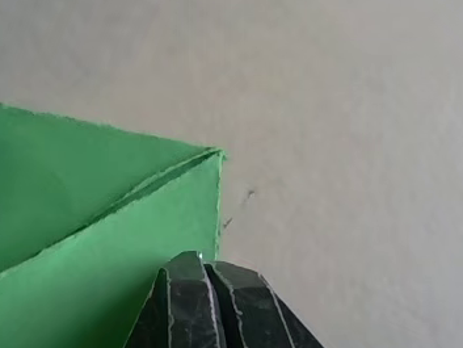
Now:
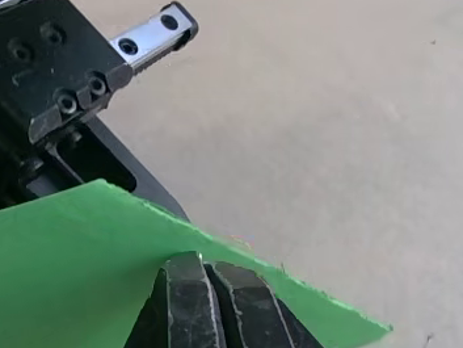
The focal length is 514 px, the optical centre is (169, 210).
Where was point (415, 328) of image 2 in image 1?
[227, 203]
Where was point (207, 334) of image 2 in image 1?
on the gripper
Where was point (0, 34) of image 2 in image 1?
out of view
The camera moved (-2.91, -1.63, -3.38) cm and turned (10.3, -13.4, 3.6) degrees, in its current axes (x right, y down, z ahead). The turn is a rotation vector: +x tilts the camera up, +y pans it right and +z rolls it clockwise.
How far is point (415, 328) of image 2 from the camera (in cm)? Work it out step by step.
Same point in image 1: (227, 203)
Lens distortion: small
With the camera's turn undone = (227, 203) rotated by (-10.3, 13.4, -3.6) degrees = (359, 291)
Shift in x = 359 - 415 = -56 px
Pixels from centre = 359 - 169 = 190 px
Depth = (focal length × move right - pixels from centre × move ahead) / shift = (514 × (-2.91) - 190 × (-3.38)) / (-56) = (-1495.74 - (-642.2)) / (-56) = -853.54 / (-56) = 15.2 cm
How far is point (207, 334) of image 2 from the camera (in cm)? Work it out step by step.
Same point in image 1: it moves with the camera, so can't triangulate
Depth ≈ 6.9 cm
